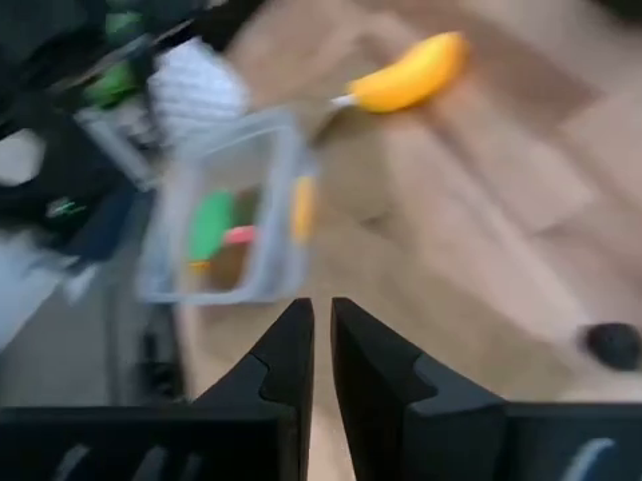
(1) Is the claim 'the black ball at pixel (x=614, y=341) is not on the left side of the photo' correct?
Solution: Yes
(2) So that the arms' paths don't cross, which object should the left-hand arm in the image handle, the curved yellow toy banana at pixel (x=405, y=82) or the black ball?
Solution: The curved yellow toy banana
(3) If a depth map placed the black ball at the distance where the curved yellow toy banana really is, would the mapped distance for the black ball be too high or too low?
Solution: Too high
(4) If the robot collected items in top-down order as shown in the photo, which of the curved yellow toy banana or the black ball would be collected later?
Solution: The black ball
